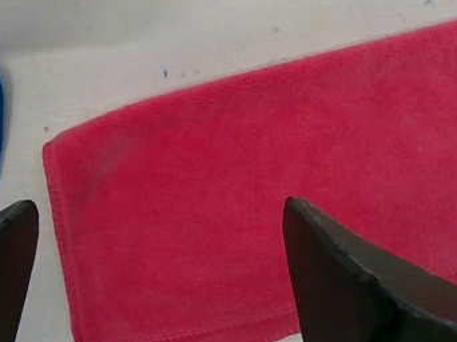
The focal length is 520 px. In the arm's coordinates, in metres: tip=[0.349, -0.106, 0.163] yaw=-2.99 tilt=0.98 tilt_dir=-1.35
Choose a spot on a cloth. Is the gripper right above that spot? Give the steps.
Cloth: pixel (453, 142)
Where the gripper would land: (196, 199)
Gap right in the picture ≈ 0.142 m
Gap up in the picture ≈ 0.032 m
Picture right, in the arm's axes = (cos(yaw), sin(yaw)) = (cos(-2.99), sin(-2.99)) = (-0.989, -0.151)
Picture up, in the arm's axes = (-sin(yaw), cos(yaw)) = (0.151, -0.989)
Move = gap right × picture right + gap up × picture up = 0.142 × (-0.989, -0.151) + 0.032 × (0.151, -0.989) = (-0.136, -0.053) m
New position = tip + move = (0.349, -0.106) + (-0.136, -0.053) = (0.213, -0.159) m
Length of the move = √((-0.136)² + (-0.053)²) = 0.146 m
Lined up (within 0.02 m)? 0.146 ≥ 0.02, so no
